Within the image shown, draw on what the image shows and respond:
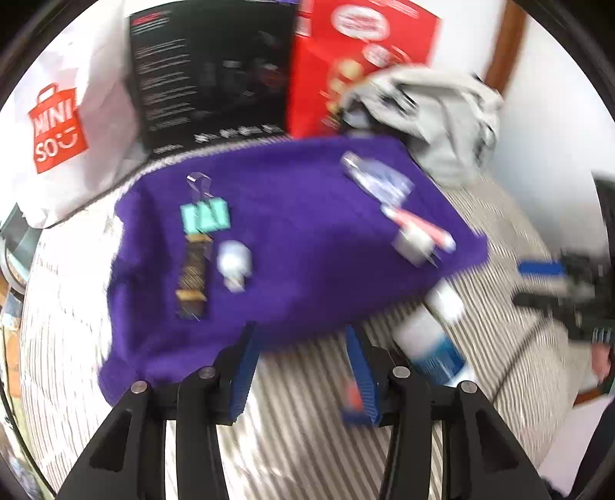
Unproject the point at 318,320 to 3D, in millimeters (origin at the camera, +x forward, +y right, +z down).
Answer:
(146, 9, 34)

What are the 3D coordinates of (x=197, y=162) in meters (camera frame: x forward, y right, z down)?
(0.222, -0.117, -0.114)

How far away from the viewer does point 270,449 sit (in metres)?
0.128

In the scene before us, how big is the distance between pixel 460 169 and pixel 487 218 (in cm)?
9.4

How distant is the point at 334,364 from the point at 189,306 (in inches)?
4.68

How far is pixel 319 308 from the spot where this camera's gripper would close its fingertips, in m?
0.055

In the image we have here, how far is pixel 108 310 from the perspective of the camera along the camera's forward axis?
13.0cm

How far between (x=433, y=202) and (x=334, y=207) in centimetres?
12.4

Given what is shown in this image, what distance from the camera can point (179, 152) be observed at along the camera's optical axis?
282 millimetres

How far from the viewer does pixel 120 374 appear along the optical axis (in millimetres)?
101

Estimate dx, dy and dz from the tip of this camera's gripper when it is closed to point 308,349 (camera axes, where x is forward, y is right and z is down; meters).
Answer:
(0.040, 0.004, 0.028)

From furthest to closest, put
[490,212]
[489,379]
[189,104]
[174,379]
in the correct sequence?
[490,212] > [189,104] > [489,379] > [174,379]

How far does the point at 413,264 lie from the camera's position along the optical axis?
21.5 cm

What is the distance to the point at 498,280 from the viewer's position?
22.6cm

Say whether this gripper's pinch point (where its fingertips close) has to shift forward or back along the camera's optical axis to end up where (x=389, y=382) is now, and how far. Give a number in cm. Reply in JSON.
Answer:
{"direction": "back", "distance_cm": 5.9}

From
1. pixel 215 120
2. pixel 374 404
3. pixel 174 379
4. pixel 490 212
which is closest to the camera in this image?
pixel 374 404

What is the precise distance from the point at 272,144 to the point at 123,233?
0.187m

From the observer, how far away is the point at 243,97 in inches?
9.82

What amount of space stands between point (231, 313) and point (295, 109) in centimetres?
28.9

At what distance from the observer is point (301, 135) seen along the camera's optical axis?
31.8cm

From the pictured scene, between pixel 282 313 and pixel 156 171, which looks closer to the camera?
pixel 282 313

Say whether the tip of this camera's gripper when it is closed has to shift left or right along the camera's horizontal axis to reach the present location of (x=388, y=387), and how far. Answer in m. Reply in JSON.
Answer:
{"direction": "right", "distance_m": 0.030}

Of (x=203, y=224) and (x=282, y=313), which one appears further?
(x=203, y=224)

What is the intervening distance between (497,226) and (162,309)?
0.459 meters

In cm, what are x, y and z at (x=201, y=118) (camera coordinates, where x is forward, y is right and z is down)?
(25.2, -13.9, -20.1)

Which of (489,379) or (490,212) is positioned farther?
(490,212)

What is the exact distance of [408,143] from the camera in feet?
0.995
